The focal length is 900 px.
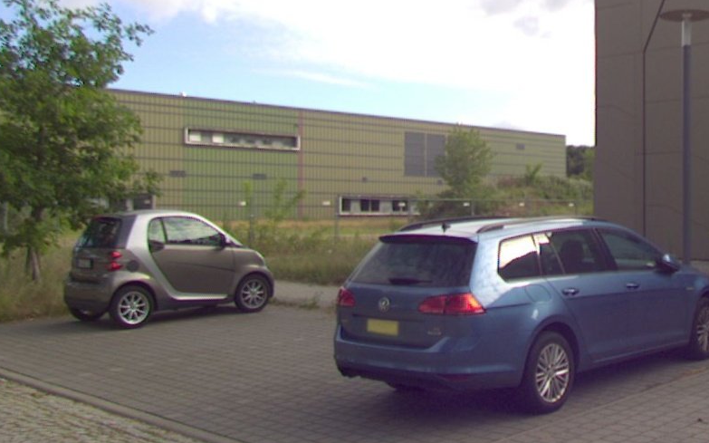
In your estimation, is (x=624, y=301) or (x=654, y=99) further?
(x=654, y=99)

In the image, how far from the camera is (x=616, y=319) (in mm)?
7377

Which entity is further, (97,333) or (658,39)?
(658,39)

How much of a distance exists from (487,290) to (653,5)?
16253mm

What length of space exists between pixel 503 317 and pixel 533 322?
282mm

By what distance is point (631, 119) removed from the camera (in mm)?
21022

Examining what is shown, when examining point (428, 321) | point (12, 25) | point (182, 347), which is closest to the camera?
point (428, 321)

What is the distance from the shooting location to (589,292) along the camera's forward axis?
713 cm

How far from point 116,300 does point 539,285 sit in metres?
7.52

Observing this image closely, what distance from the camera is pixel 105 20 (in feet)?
52.4

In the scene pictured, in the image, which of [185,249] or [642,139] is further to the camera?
[642,139]

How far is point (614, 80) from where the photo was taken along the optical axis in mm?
21441

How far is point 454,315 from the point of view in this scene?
647 centimetres

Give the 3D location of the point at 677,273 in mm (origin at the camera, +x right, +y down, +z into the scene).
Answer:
(3049, 481, 8193)

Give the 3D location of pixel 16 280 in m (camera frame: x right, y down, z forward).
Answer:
(-5.41, 0.92, 16.09)

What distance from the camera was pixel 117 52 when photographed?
1597cm

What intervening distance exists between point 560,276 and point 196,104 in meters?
70.6

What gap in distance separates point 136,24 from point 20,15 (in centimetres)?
177

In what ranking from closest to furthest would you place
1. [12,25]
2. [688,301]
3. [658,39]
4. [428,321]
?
[428,321]
[688,301]
[12,25]
[658,39]

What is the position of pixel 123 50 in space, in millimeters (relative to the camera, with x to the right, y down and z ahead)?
(-3772, -2792, 15951)

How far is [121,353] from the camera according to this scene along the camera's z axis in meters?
11.1

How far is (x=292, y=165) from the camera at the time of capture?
267 feet

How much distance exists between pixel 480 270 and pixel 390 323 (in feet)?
2.52
